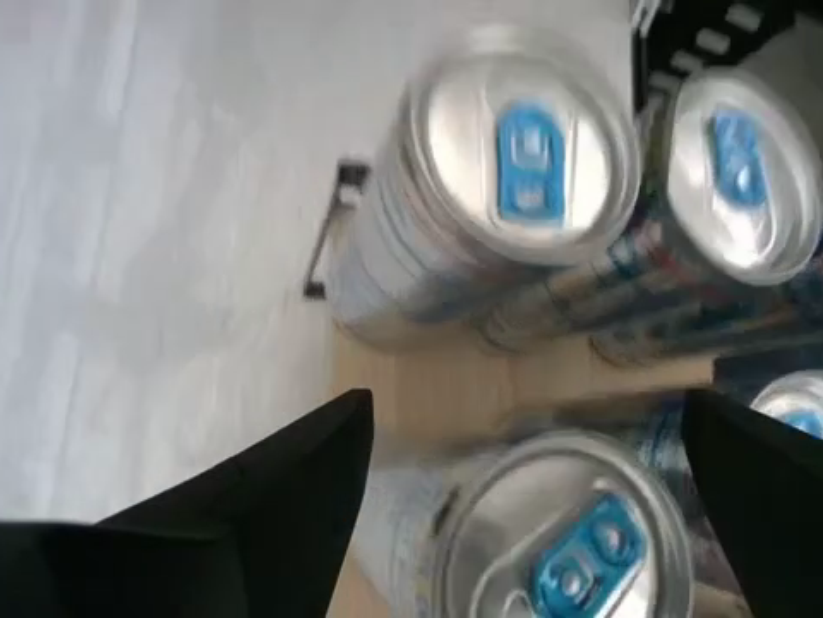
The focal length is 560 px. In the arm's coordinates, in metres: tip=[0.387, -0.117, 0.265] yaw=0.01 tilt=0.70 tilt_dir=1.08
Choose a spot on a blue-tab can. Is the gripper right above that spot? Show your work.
Blue-tab can: pixel (559, 527)
Spot straight below the gripper: (332, 441)
Gap right in the picture ≈ 0.004 m
Gap up in the picture ≈ -0.021 m
Picture right, in the arm's axes = (cos(yaw), sin(yaw)) = (cos(0.01), sin(0.01)) = (1.000, 0.010)
Picture up, in the arm's axes = (-sin(yaw), cos(yaw)) = (-0.010, 1.000)
Move = gap right * picture right + gap up * picture up = 0.004 * (1.000, 0.010) + (-0.021) * (-0.010, 1.000) = (0.004, -0.021) m
Target = tip + move = (0.387, -0.117) + (0.004, -0.021) = (0.391, -0.138) m
Distance to move = sqrt(0.004^2 + (-0.021)^2) = 0.021 m
Lined up (within 0.02 m)? 0.021 >= 0.02, so no
